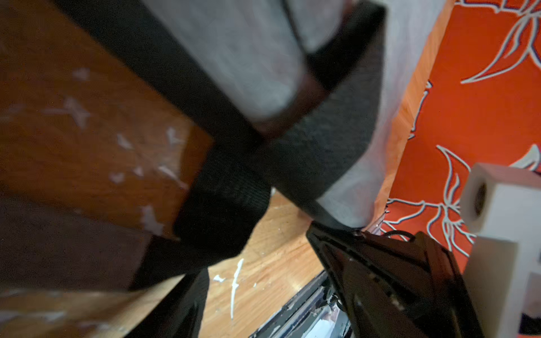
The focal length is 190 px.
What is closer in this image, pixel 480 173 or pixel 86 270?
pixel 86 270

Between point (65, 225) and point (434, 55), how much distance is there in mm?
657

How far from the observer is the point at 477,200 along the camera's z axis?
99 millimetres

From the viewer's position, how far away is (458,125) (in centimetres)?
50.1

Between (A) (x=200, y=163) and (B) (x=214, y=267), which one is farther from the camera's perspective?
(B) (x=214, y=267)

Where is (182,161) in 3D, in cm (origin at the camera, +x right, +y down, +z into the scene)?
(-3.9, -0.1, 8.3)

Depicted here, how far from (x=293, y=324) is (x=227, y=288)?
18.3 cm

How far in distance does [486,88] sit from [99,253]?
748 mm

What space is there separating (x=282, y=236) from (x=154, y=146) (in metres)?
0.13

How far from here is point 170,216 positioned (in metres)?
0.09

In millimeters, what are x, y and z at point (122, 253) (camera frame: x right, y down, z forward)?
(-59, 33, 75)

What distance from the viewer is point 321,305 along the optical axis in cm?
32.6

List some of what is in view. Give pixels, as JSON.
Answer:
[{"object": "black handle strap", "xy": [228, 210]}]

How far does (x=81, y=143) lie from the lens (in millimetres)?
58

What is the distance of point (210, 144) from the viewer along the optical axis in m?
0.09

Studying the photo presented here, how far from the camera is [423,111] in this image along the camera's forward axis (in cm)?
55.0

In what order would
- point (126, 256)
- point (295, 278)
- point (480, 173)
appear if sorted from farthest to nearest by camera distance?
point (295, 278)
point (480, 173)
point (126, 256)

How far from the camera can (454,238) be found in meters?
0.51
